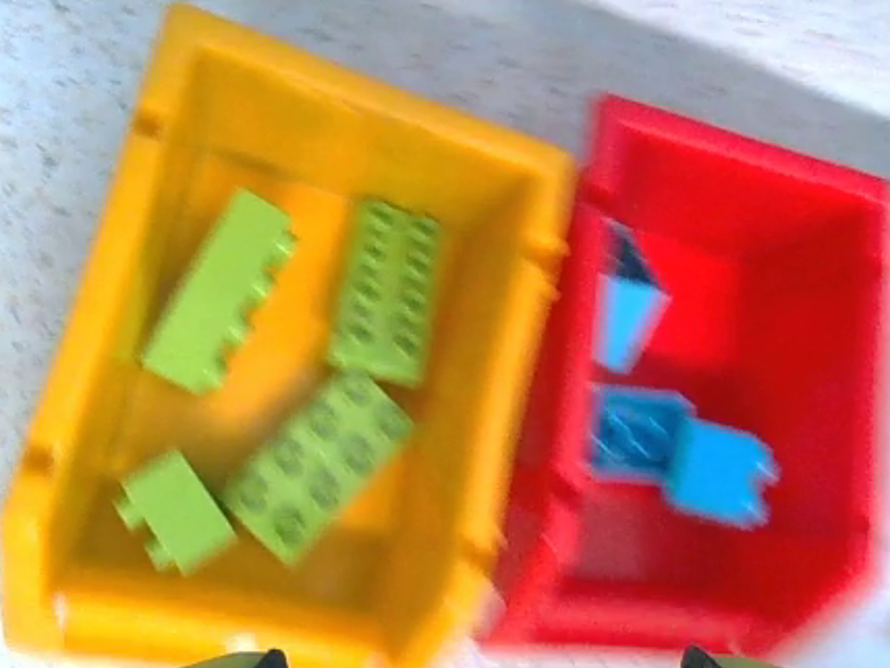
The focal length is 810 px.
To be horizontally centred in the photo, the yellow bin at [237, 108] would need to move right.
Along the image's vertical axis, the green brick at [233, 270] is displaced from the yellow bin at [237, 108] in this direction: down.
